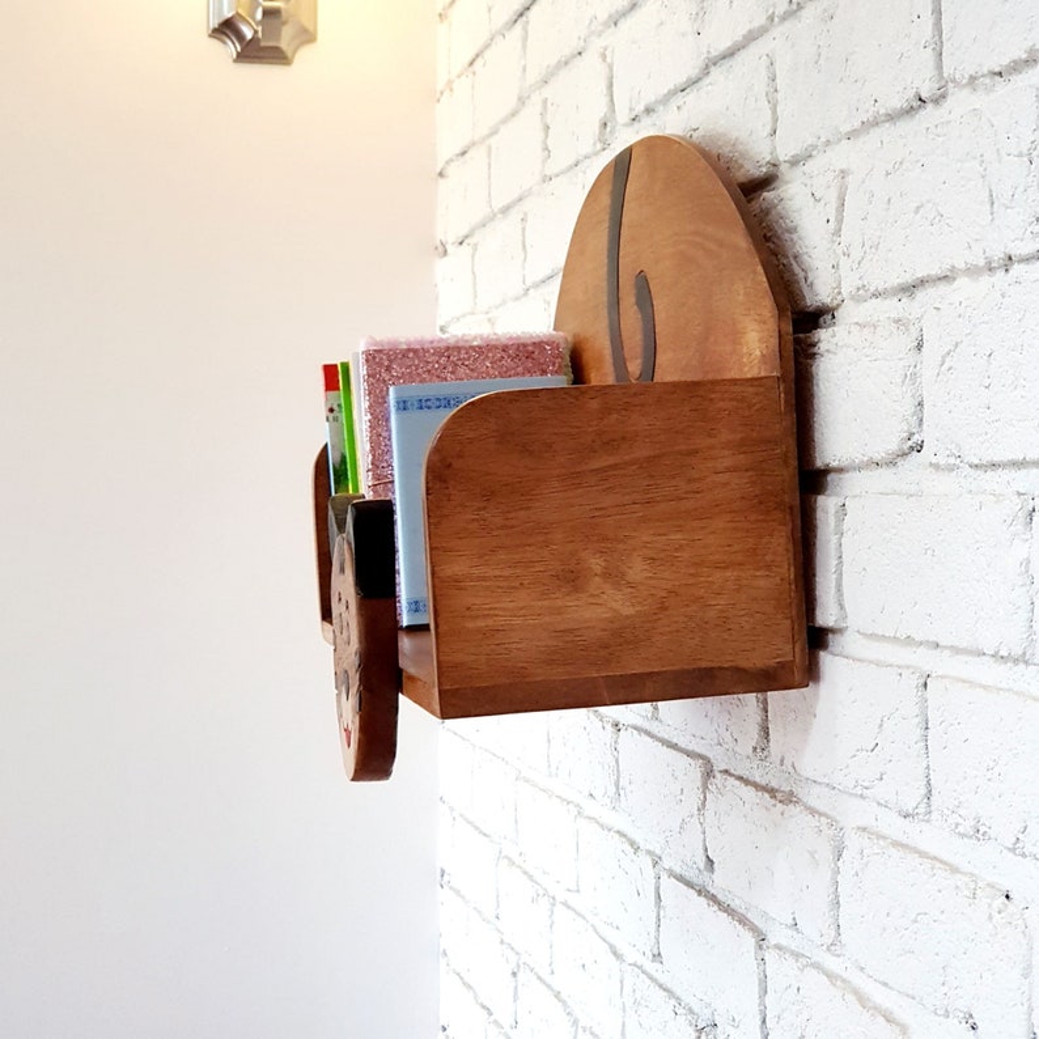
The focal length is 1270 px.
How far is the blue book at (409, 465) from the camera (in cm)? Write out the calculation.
Opposite edges: (426, 383), (426, 626)
True size ≈ 14.2 cm
Size in the image = 626 − 383 = 243 px
Distance = focal length × true size ÷ size in the image = 1270 × 14.2 ÷ 243 = 74.2 cm
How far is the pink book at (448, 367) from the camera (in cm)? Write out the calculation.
Opposite edges: (353, 374), (570, 374)
True size ≈ 13.8 cm
Size in the image = 570 − 353 = 217 px
Distance = focal length × true size ÷ size in the image = 1270 × 13.8 ÷ 217 = 80.8 cm
